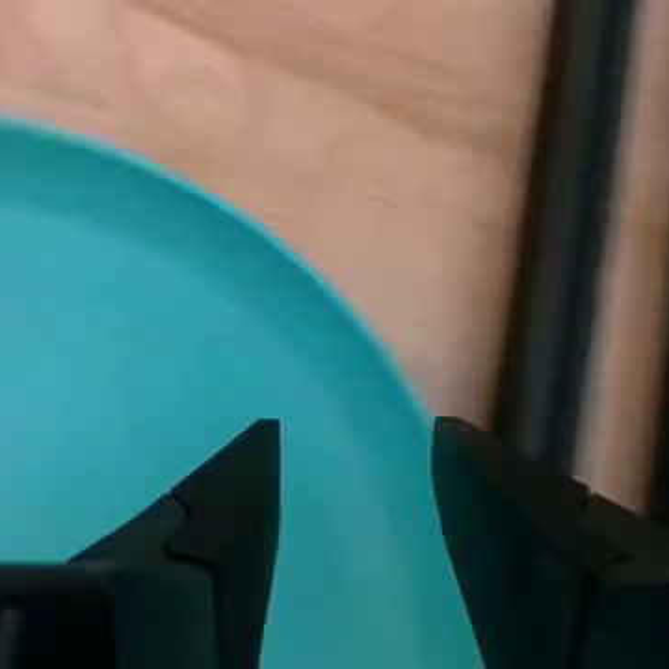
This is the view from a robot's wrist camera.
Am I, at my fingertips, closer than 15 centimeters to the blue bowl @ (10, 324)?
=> Yes.
